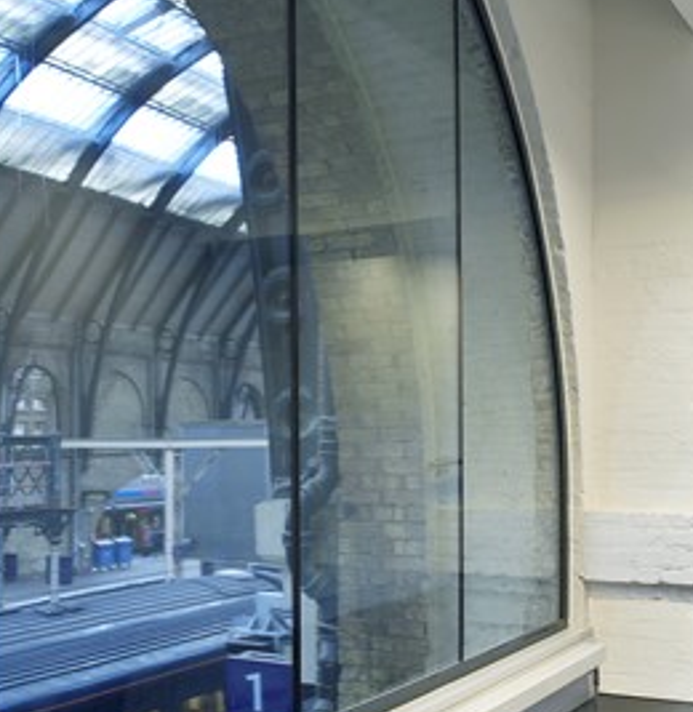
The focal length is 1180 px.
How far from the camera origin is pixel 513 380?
19.2ft

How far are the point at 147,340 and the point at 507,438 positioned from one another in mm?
2847

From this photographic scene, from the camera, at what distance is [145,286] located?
7734 millimetres

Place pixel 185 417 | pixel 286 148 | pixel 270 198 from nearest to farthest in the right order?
pixel 286 148 < pixel 270 198 < pixel 185 417

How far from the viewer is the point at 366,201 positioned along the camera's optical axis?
5688 millimetres

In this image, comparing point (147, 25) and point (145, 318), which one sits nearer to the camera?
point (147, 25)

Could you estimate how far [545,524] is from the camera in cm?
592

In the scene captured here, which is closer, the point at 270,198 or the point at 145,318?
the point at 270,198

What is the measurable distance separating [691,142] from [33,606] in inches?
258

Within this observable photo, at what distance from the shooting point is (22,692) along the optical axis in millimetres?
7042

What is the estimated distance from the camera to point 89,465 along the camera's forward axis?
7.90 meters

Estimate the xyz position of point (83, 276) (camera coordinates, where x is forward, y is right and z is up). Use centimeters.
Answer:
(791, -180, 55)

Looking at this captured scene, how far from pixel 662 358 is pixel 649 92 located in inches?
53.6

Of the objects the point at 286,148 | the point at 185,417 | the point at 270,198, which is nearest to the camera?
the point at 286,148

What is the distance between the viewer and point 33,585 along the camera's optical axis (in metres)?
9.81

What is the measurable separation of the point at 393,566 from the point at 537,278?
156cm

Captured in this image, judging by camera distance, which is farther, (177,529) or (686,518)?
(177,529)

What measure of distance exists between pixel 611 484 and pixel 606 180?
61.5 inches

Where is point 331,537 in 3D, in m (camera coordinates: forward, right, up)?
(5.85, -0.08, -0.88)

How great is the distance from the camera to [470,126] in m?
5.52

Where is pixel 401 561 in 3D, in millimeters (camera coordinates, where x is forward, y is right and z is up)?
(5698, 249, -968)

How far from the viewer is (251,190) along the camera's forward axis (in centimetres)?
549

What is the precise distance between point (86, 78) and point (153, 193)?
3.40 feet
